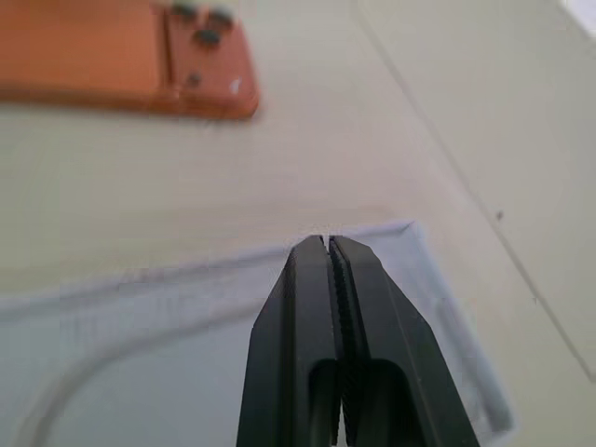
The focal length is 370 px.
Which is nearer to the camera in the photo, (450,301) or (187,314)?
(187,314)

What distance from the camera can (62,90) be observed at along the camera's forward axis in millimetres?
148

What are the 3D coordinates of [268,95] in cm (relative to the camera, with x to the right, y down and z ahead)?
(-1.4, -7.2, 20.6)

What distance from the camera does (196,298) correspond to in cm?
13.6

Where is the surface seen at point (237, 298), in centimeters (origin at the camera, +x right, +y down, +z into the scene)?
(-2.1, 2.9, 14.1)

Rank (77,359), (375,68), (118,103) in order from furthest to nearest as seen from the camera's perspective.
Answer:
(375,68)
(118,103)
(77,359)

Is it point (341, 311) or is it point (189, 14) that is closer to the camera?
point (341, 311)

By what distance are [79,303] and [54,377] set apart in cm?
2.3

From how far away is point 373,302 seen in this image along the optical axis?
6.8cm

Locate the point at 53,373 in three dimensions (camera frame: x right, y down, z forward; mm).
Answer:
(-72, 46, 109)

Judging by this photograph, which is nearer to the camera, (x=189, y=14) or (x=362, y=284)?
(x=362, y=284)

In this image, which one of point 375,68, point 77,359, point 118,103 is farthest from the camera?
point 375,68

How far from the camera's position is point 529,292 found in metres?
0.205

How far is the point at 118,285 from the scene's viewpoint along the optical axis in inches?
5.05

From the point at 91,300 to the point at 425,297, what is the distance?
140 millimetres

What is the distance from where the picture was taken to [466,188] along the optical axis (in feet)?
0.759

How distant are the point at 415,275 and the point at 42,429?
15.4cm

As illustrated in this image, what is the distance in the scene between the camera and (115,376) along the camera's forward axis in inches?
4.52

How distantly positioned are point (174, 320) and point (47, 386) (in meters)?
0.040

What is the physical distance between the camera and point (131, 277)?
0.131 metres

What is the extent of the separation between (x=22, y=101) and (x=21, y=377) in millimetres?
106

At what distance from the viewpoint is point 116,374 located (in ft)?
0.378
